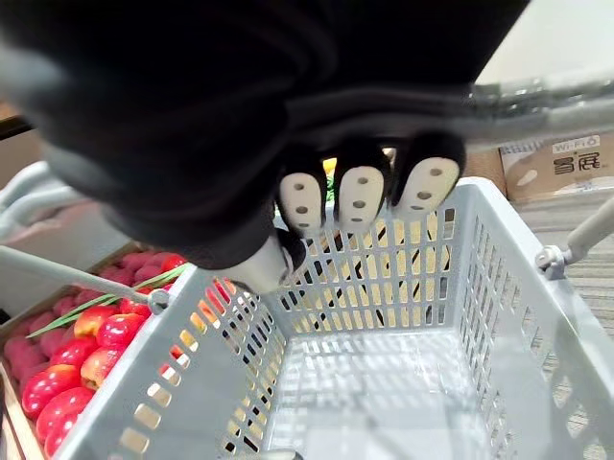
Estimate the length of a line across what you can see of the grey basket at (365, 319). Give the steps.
True size ≈ 23.7 cm
Opposite edges: (150, 320), (595, 318)
Apparent size = sqrt((595 - 150)^2 + (320 - 318)^2) = 445 px
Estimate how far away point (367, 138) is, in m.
0.07
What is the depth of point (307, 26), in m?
0.05
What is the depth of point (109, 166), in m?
0.05
